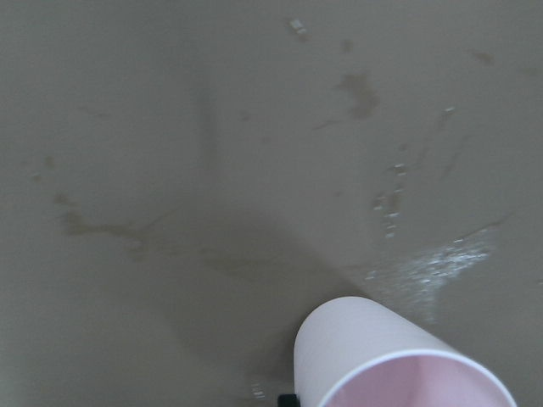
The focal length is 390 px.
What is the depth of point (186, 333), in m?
0.20
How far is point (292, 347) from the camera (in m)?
0.21
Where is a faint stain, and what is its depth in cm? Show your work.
Position in the image: (353, 84)
Opposite edges: (348, 73), (370, 115)
Apparent size = √((370 - 348)² + (115 - 73)²) = 47 px
True size ≈ 2.3 cm
Depth = focal length × true size / apparent size = 390 × 2.3 / 47 = 19.1 cm
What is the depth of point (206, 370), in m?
0.20
